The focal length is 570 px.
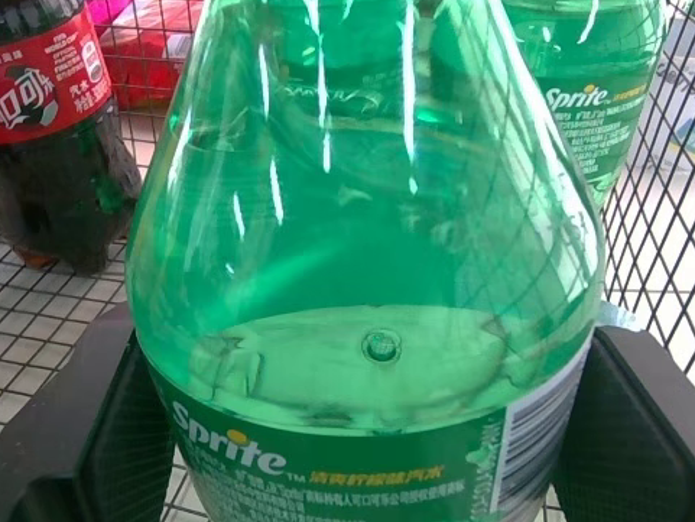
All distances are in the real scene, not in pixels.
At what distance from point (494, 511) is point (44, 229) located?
22.6 cm

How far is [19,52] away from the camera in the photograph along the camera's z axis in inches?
7.65

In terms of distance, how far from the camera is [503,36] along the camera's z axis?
0.069 metres

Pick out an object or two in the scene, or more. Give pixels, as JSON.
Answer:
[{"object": "green bottle", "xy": [370, 295]}]

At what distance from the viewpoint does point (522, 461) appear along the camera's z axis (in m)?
0.065

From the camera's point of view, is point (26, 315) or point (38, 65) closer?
point (38, 65)

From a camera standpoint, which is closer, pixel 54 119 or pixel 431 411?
pixel 431 411

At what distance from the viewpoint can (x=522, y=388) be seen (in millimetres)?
60

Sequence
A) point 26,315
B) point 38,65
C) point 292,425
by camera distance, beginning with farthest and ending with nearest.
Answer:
1. point 26,315
2. point 38,65
3. point 292,425

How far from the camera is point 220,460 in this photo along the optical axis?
61mm

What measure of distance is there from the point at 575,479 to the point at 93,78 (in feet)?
0.726

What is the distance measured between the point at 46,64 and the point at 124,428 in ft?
0.611

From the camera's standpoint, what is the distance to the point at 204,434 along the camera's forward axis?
2.38 inches

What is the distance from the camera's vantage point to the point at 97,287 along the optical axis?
0.270 metres

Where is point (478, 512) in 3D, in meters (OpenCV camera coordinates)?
(0.015, 0.029, 0.065)

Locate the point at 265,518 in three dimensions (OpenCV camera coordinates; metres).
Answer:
(-0.009, 0.030, 0.064)

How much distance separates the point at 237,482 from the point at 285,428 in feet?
0.040

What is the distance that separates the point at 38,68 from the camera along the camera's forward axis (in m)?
0.200
